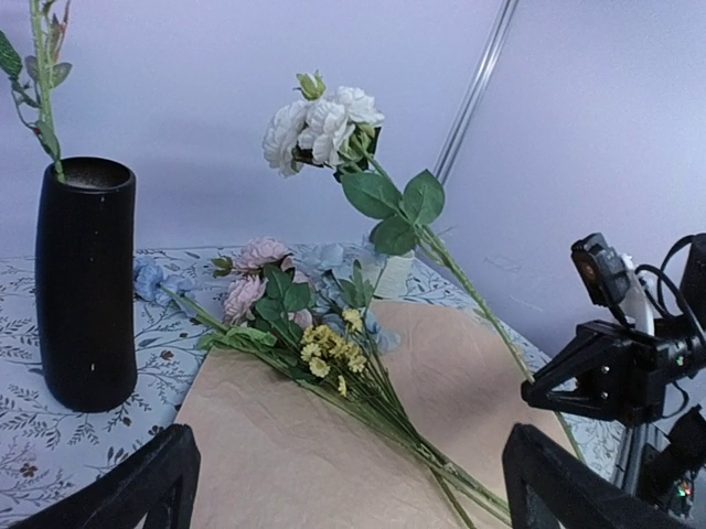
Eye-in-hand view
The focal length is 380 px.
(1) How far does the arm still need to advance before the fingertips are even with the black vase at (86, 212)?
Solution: Roughly 129 millimetres.
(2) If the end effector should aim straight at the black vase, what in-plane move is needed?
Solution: Go 168 millimetres left and 29 millimetres up.
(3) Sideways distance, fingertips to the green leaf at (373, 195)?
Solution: That's 18 millimetres right.
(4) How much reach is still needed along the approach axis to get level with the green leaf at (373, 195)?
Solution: Around 223 millimetres forward.
